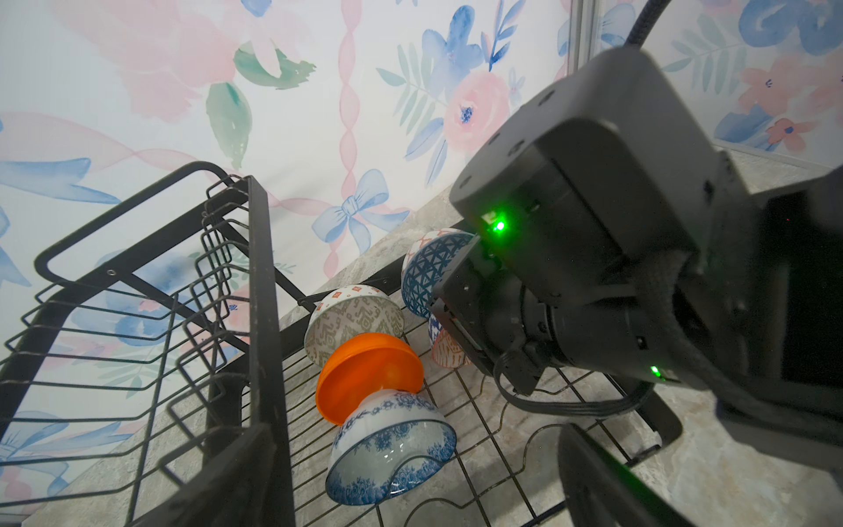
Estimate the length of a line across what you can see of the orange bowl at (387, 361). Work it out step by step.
Actual size ~ 10.0 cm
Opposite edges: (315, 394), (414, 352)
Apparent size = sqrt((414 - 315)**2 + (394 - 352)**2) = 108 px
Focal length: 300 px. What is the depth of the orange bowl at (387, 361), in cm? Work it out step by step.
Depth = focal length * actual size / apparent size = 300 * 10.0 / 108 = 27.8 cm
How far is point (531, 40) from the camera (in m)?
0.509
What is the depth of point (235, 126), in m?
0.358
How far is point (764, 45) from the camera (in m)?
0.381
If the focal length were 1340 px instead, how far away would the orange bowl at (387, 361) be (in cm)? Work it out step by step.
Depth = focal length * actual size / apparent size = 1340 * 10.0 / 108 = 124.1 cm
